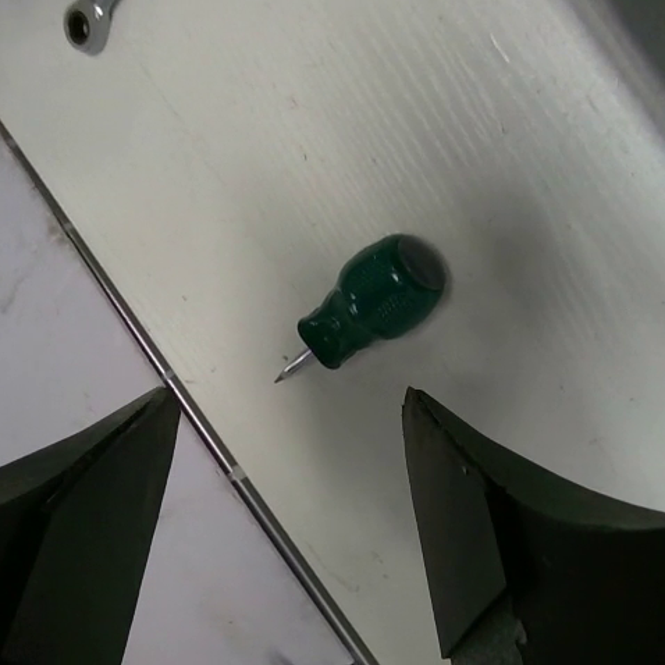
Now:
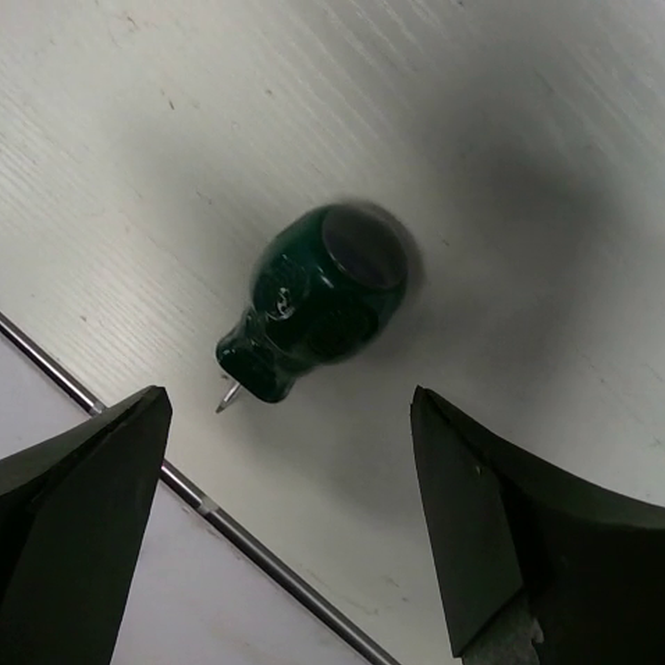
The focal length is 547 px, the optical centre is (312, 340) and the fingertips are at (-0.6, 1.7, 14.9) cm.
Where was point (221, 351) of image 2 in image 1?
[306, 323]
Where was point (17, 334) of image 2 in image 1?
[120, 305]
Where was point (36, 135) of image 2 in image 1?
[198, 161]
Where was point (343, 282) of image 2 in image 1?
[407, 281]
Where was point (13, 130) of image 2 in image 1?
[182, 155]
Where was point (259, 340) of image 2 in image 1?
[338, 315]
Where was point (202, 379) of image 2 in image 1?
[266, 354]
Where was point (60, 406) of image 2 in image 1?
[140, 368]
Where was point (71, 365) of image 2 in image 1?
[159, 335]
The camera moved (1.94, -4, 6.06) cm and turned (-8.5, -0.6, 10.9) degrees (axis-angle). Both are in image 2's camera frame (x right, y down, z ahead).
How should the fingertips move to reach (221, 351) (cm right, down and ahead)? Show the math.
Same point in image 1: (306, 323)
Lens distortion: small
Without the rotation = (306, 323) rotated by (8.5, 0.6, -10.9) degrees = (301, 242)
Parallax in y = 242 − 351 = -109 px
Pixels from centre = 242 − 340 = -98 px
Depth = (focal length × move down − pixels from centre × move ahead) / parallax = (547 × (-4) − (-98) × 6.06) / (-109) = (-2188 − (-593.88)) / (-109) = -1594.12 / (-109) = 14.6 cm
Right of the camera = (x − centre x) × depth / focal length = (221 − 312) × 14.6 / 547 = -2.4 cm
Down from the camera = (y − centre y) × depth / focal length = (351 − 340) × 14.6 / 547 = 0.3 cm
From the fingertips = (right, down, depth) − fingertips = (-2.4, 0.3, 14.6) − (-0.6, 1.7, 14.9) = (-1.8, -1.4, -0.3) cm
If I closed now, would that point be between the fingertips? maybe
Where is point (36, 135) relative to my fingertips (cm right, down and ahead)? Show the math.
Same point in image 1: (198, 161)
Lens distortion: small
Without the rotation = (198, 161) rotated by (8.5, 0.6, -10.9) degrees = (156, 93)
Parallax in x = 156 − 36 = 120 px
Pixels from centre = 156 − 312 = -156 px
Depth = (focal length × move right − pixels from centre × move ahead) / parallax = (547 × 1.94 − (-156) × 6.06) / 120 = (1061.18 − (-945.36)) / 120 = 2006.54 / 120 = 16.7 cm
Right of the camera = (x − centre x) × depth / focal length = (36 − 312) × 16.7 / 547 = -8.4 cm
Down from the camera = (y − centre y) × depth / focal length = (135 − 340) × 16.7 / 547 = -6.3 cm
From the fingertips = (right, down, depth) − fingertips = (-8.4, -6.3, 16.7) − (-0.6, 1.7, 14.9) = (-7.8, -8.0, 1.8) cm
If I closed now, would that point be between the fingertips? no
